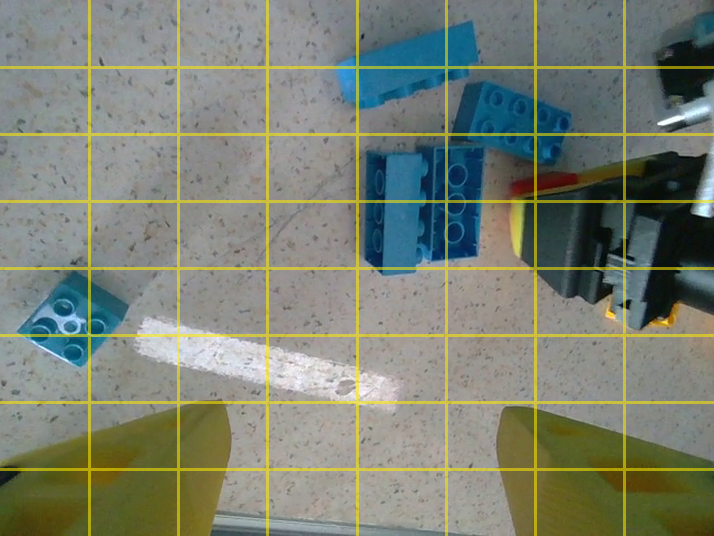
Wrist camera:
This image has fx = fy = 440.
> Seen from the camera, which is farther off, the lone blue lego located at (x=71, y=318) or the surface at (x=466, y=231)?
surface at (x=466, y=231)
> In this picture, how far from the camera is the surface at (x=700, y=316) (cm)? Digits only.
37.2
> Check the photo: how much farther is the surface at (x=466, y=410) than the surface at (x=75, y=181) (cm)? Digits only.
11.8
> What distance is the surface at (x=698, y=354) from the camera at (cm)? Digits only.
38.7
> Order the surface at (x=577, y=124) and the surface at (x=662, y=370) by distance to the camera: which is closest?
surface at (x=577, y=124)
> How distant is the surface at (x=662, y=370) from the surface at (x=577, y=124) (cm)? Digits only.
24.3
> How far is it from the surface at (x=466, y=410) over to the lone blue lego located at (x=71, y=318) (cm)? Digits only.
25.8
